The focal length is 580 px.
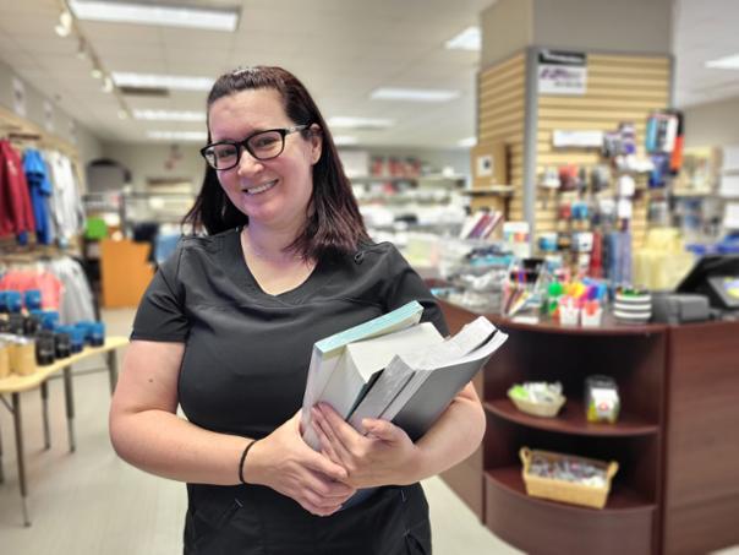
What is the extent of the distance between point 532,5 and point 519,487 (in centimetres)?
373

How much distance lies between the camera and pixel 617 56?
16.2ft

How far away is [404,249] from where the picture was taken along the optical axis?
5559 mm

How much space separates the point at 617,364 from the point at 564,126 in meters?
2.69

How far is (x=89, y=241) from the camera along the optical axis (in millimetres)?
10484

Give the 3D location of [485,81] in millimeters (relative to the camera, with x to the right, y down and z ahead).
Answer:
(1089, -1844, 5445)

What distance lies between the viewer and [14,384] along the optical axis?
9.69 ft

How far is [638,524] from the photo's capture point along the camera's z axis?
2623mm

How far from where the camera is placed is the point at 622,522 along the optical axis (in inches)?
103

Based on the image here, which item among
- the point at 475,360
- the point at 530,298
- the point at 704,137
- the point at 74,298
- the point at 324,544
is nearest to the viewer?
the point at 475,360

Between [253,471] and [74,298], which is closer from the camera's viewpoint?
[253,471]

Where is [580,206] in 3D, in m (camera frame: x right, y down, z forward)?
(1.74, -0.59, 4.77)

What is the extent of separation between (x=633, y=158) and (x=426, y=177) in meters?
9.57

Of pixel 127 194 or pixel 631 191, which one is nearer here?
pixel 631 191

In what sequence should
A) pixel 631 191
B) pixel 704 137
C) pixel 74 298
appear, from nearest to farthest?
pixel 631 191 < pixel 74 298 < pixel 704 137

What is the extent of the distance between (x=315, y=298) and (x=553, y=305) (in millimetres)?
2106

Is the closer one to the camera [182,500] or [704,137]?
[182,500]

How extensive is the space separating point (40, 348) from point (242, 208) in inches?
109

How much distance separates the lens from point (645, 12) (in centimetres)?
493

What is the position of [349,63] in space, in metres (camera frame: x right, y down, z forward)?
(-0.25, -2.60, 7.03)

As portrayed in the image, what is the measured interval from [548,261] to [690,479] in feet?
4.15

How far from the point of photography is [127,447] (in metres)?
1.04

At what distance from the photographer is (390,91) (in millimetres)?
8789
